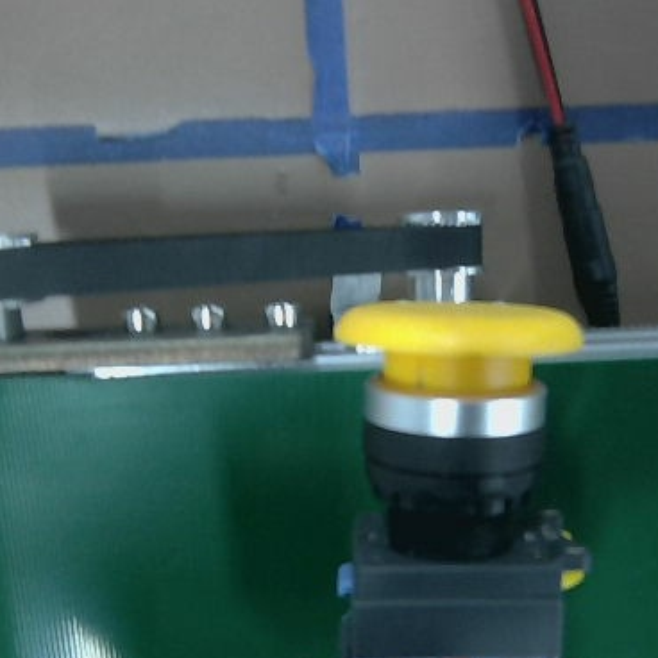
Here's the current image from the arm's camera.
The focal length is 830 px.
<question>Distance of the yellow-capped push button near (444, 349) from the lens?</question>
<answer>125 mm from the camera.</answer>
<question>how long is the yellow-capped push button near (444, 349)</question>
<answer>32 mm end to end.</answer>
<question>To pick up the yellow-capped push button near (444, 349), how wide is it across?</question>
<answer>roughly 14 mm</answer>
